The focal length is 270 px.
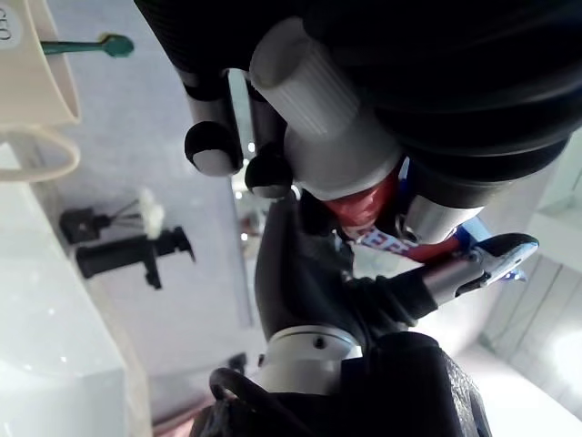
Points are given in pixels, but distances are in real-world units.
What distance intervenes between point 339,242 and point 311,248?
0.076ft

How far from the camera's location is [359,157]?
0.254ft

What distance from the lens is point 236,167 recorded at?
0.11m

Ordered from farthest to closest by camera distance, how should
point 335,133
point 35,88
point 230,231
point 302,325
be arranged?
1. point 230,231
2. point 35,88
3. point 302,325
4. point 335,133

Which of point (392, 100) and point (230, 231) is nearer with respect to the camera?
point (392, 100)

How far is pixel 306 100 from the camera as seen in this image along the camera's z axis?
67mm

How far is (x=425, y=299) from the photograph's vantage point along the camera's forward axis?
169mm

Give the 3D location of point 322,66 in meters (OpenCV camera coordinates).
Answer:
(0.005, -0.037, 0.062)

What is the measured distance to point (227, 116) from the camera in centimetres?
10.7

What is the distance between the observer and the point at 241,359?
0.82 metres

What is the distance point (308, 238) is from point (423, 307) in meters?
0.09

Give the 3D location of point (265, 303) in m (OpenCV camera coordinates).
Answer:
(-0.017, 0.037, 0.133)

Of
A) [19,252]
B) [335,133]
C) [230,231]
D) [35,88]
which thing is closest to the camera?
[335,133]

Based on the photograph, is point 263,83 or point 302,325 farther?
point 302,325

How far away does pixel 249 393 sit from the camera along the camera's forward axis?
0.08m

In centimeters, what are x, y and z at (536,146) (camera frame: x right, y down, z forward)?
(4.1, -1.4, 4.8)

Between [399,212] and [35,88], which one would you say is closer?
[399,212]

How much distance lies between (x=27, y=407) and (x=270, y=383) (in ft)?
1.69

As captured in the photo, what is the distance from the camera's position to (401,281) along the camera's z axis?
17.1 cm

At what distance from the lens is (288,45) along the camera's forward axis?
0.06 m

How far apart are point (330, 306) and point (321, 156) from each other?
0.08 m

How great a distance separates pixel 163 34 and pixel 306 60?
0.142 ft
